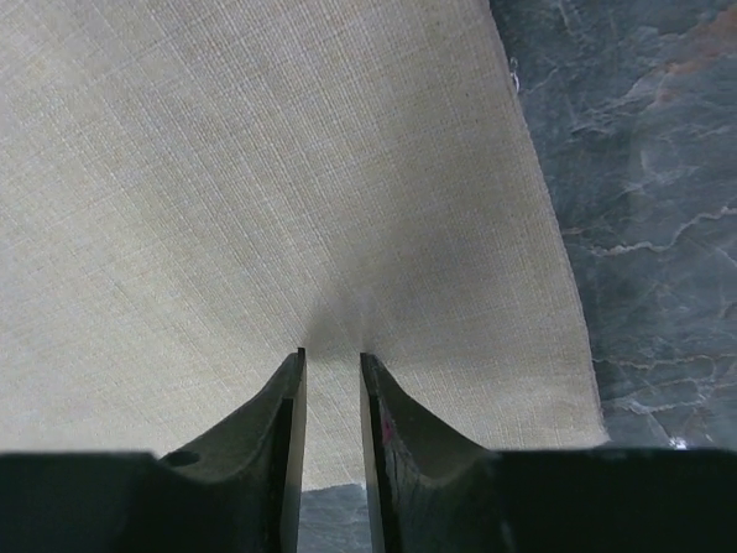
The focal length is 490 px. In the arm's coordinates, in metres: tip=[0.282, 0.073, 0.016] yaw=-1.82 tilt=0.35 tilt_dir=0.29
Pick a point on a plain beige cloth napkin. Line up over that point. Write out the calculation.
Plain beige cloth napkin: pixel (197, 188)
Going straight down, the gripper lands at: (337, 349)
Error right in the picture ~ -0.039 m
Error up in the picture ~ 0.052 m
Picture right, in the arm's axes = (cos(yaw), sin(yaw)) = (cos(-1.82), sin(-1.82)) = (-0.247, -0.969)
Picture up, in the arm's axes = (-sin(yaw), cos(yaw)) = (0.969, -0.247)
Move = error right * picture right + error up * picture up = -0.039 * (-0.247, -0.969) + 0.052 * (0.969, -0.247) = (0.060, 0.025) m
Target = tip + move = (0.282, 0.073) + (0.060, 0.025) = (0.342, 0.098) m
Length of the move = sqrt(0.060**2 + 0.025**2) = 0.065 m
Lined up before moving (within 0.02 m)? 0.065 >= 0.02, so no
